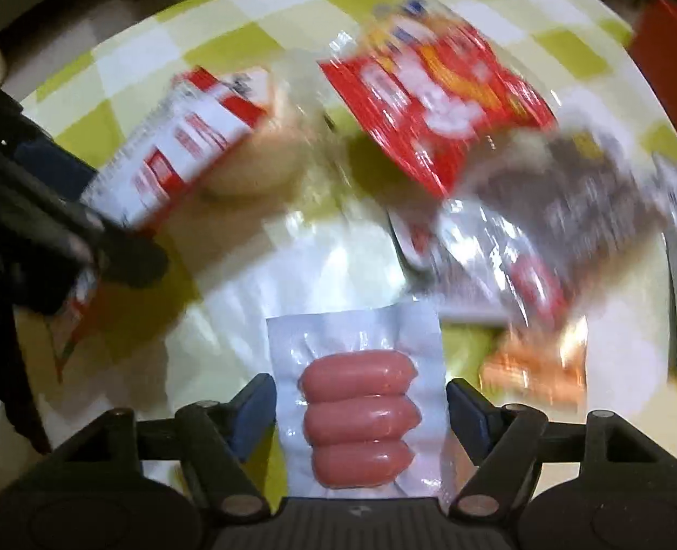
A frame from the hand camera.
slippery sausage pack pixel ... [358, 402]
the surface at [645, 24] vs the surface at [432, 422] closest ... the surface at [432, 422]
